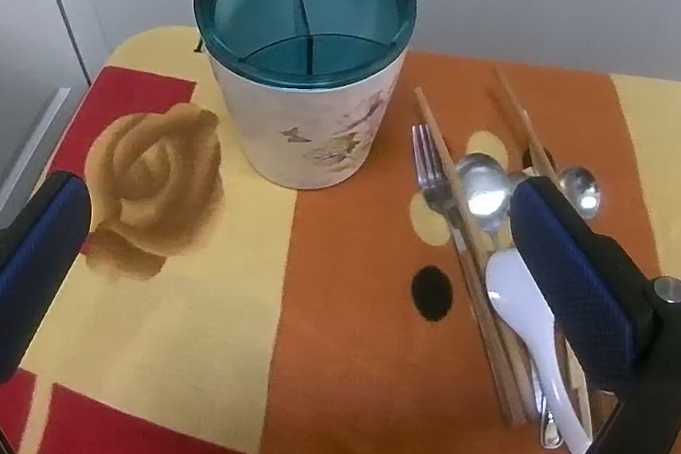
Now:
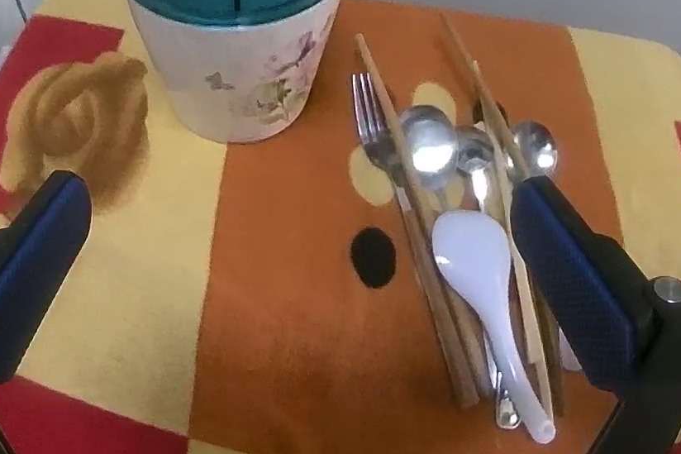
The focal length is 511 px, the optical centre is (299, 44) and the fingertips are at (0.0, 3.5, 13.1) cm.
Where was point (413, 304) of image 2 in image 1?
[468, 336]
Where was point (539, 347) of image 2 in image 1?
[580, 374]
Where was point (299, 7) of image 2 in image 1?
[371, 70]
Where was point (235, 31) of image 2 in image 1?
[313, 92]
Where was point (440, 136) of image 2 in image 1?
[493, 182]
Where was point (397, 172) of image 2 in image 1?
[453, 215]
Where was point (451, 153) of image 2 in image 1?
[503, 197]
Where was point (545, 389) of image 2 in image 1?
[586, 412]
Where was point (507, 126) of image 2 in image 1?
[554, 170]
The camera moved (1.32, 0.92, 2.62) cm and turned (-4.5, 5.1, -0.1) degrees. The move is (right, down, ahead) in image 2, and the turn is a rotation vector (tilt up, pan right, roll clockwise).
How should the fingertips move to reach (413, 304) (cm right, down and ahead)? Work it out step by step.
Match in image 1: (468, 336)
Lens distortion: too large to triangulate
Depth by eye ≈ 23.8 cm
Right of the camera ≈ 6.0 cm
Down from the camera ≈ 13.7 cm
From the fingertips = (right, down, depth) - fingertips = (6.0, 13.7, 23.8) - (0.0, 3.5, 13.1) = (6.0, 10.2, 10.7) cm
Would closing now pinch that exact spot? no
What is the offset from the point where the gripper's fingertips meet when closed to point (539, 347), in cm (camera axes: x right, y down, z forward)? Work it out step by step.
Match in image 1: (580, 374)
Lens distortion: too large to triangulate
Depth by eye ≈ 21.1 cm
Right of the camera ≈ 12.6 cm
Down from the camera ≈ 15.9 cm
From the fingertips = (right, down, depth) - fingertips = (12.6, 15.9, 21.1) - (0.0, 3.5, 13.1) = (12.6, 12.4, 8.0) cm
Would closing now pinch that exact spot? no
